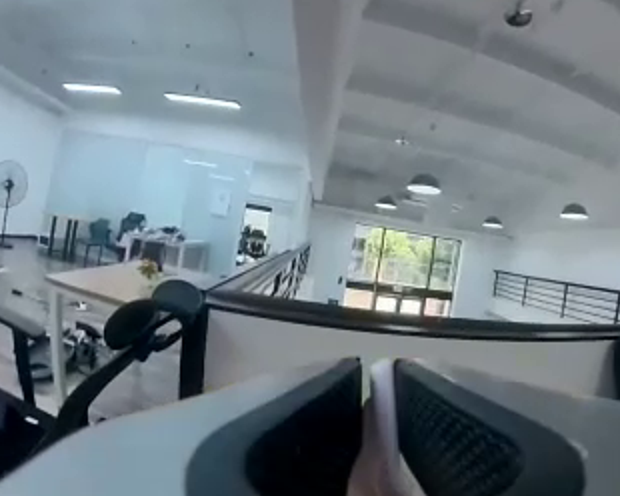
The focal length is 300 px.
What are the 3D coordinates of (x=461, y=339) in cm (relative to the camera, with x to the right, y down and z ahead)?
(40.3, 26.1, 74.7)

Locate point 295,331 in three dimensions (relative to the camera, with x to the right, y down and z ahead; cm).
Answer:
(-4.1, 20.8, 76.3)

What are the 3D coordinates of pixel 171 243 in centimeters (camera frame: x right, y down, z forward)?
(-213.0, -5.3, 461.5)

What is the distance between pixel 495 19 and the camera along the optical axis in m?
2.358

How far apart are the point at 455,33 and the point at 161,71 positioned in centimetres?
514.4

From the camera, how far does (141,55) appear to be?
4.633 metres

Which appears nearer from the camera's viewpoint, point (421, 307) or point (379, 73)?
point (379, 73)

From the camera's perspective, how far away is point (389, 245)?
243.17 inches

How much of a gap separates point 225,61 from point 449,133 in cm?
425.0

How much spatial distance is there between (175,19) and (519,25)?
14.225 feet

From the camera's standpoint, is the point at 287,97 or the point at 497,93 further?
the point at 287,97

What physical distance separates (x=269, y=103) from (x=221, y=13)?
206.1cm

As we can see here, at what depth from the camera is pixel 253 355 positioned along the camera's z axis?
0.769 metres

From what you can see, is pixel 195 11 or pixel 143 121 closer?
pixel 195 11

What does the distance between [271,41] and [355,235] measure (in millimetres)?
3960

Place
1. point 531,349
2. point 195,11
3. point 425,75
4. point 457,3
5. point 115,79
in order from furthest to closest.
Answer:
point 115,79
point 425,75
point 195,11
point 457,3
point 531,349

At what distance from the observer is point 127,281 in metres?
1.676

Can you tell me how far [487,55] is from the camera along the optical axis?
2757 mm

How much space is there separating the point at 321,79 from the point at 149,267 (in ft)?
4.992

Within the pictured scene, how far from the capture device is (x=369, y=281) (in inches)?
246.32

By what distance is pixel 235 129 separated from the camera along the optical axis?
537.3cm

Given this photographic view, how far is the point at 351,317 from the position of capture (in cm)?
80.7

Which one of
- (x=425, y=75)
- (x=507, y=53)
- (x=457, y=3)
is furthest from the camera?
(x=425, y=75)
